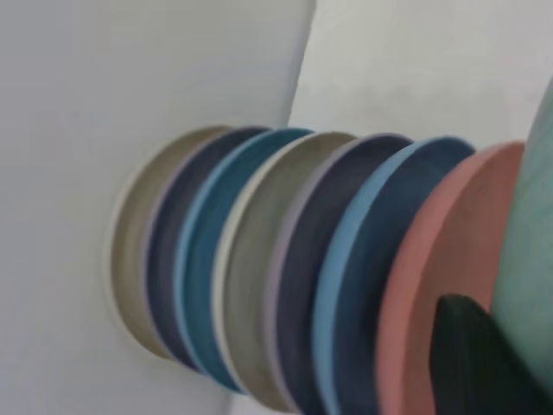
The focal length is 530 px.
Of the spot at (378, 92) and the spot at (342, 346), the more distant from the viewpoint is the spot at (378, 92).
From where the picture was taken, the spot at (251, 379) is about 31 centimetres away.
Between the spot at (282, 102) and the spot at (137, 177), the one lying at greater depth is the spot at (282, 102).
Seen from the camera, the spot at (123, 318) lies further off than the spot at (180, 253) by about 7 centimetres.
